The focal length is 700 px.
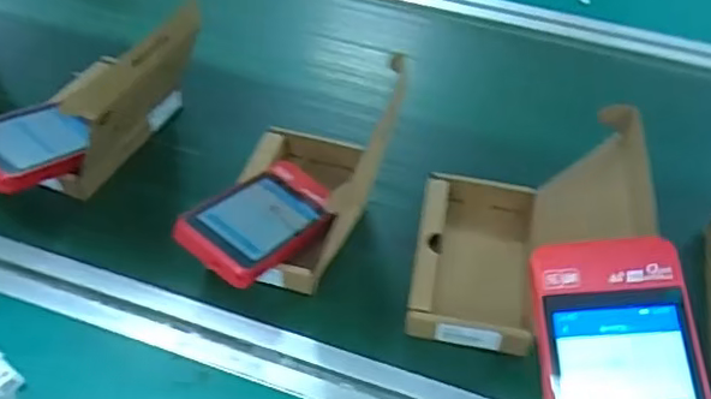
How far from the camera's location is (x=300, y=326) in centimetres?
48.6

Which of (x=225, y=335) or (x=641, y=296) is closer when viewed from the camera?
(x=641, y=296)

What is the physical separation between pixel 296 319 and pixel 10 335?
7.49 inches

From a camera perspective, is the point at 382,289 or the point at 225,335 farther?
the point at 382,289

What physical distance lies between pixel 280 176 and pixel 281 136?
0.200ft

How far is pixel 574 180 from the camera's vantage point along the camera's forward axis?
1.652ft

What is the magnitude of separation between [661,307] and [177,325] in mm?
315

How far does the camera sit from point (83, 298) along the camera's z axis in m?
0.494

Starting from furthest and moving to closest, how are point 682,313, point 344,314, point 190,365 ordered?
point 344,314, point 190,365, point 682,313

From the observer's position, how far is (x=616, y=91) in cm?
95.9

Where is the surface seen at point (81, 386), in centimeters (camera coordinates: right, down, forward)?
(-17.4, 11.8, 44.1)

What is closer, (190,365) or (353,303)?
(190,365)

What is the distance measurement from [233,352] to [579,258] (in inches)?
9.67

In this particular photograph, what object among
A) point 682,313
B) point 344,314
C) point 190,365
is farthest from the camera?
point 344,314

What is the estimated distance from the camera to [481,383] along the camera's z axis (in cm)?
44.9

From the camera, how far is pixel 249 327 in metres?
0.481

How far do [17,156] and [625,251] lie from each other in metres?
0.440

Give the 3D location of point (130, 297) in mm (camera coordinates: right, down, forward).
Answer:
(-161, 70, 496)

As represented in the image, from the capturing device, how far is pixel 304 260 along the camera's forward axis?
48.3 centimetres

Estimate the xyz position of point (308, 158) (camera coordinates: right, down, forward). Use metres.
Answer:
(-0.041, -0.036, 0.605)

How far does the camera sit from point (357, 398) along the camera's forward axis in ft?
1.430

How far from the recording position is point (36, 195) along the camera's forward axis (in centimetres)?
55.2

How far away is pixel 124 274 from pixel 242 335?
107mm
